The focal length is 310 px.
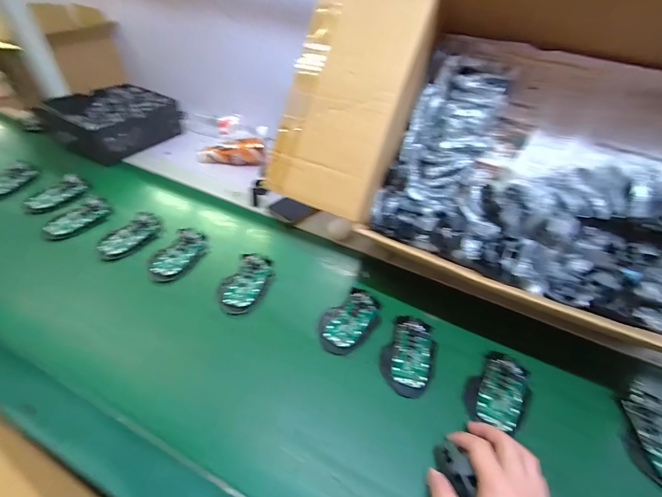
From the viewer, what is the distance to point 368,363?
1.479 ft

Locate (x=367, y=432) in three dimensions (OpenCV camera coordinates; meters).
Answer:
(0.047, 0.235, 0.398)

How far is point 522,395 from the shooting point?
416 millimetres

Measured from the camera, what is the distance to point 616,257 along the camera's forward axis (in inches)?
19.07

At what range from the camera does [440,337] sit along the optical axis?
466 mm

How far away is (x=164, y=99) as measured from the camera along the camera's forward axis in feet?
2.550

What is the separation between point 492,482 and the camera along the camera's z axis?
0.304 metres

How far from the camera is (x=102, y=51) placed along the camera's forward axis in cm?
78.6

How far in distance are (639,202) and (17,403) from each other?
823mm

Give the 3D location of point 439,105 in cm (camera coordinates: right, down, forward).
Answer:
(17.2, -22.7, 49.5)

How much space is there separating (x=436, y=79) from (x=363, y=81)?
0.439 ft

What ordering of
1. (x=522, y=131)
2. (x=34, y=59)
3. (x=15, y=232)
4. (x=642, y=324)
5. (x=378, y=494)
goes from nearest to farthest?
(x=378, y=494) < (x=642, y=324) < (x=522, y=131) < (x=15, y=232) < (x=34, y=59)

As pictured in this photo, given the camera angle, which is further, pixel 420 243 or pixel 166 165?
pixel 166 165

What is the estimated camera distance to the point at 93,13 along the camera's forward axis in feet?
2.947

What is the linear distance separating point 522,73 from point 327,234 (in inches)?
15.81

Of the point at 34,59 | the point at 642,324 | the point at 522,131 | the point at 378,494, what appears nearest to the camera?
the point at 378,494

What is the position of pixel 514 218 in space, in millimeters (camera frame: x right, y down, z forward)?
(267, -43, 452)

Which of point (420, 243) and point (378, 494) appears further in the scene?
point (420, 243)

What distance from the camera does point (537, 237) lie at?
17.63 inches

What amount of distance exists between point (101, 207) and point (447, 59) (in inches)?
26.27

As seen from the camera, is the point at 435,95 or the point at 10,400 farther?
the point at 435,95

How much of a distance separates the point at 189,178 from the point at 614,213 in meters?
0.795

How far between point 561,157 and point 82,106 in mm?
1025
